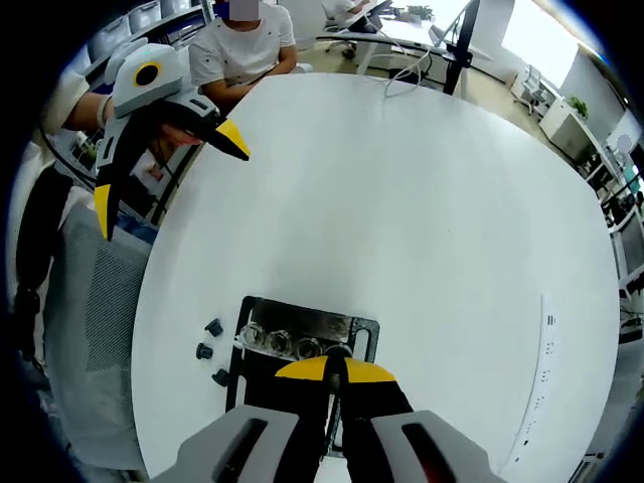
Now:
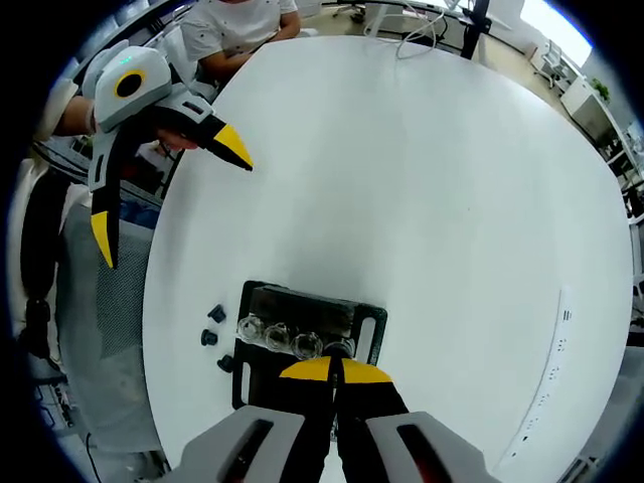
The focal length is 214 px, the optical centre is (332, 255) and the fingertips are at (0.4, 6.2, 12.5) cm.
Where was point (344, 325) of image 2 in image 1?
[342, 331]
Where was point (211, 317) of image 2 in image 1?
[208, 330]
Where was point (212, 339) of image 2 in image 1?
[208, 353]
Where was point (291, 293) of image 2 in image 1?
[289, 304]
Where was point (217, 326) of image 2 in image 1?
[214, 340]
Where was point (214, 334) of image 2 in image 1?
[210, 348]
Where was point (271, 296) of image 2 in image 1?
[272, 305]
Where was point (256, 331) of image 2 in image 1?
[257, 337]
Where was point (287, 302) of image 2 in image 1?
[288, 310]
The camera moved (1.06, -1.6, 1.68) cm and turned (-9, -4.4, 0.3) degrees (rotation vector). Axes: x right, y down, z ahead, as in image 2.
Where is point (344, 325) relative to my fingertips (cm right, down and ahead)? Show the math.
In image 1: (342, 331)
Lens distortion: small
Without the rotation = (342, 331) rotated by (9, 4.4, -0.3) degrees = (358, 295)
Shift in y = 295 - 325 = -30 px
Pixels from centre = 295 - 255 = 40 px
Depth = (focal length · move down - pixels from centre · move ahead) / shift = (214 · (-1.6) - 40 · 1.68) / (-30) = (-342.4 - 67.2) / (-30) = -409.6 / (-30) = 13.7 cm
Right of the camera ≈ 0.8 cm
Down from the camera ≈ 4.6 cm
Offset = (right, down, depth) - fingertips = (0.8, 4.6, 13.7) - (0.4, 6.2, 12.5) = (0.4, -1.6, 1.2) cm
Between the fingers? maybe
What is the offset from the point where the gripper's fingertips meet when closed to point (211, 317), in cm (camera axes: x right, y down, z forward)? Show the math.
In image 1: (208, 330)
Lens distortion: too large to triangulate
Depth ≈ 18.2 cm
Right of the camera ≈ -12.0 cm
Down from the camera ≈ 6.2 cm
Offset = (right, down, depth) - fingertips = (-12.0, 6.2, 18.2) - (0.4, 6.2, 12.5) = (-12.4, 0.0, 5.7) cm
Between the fingers? no
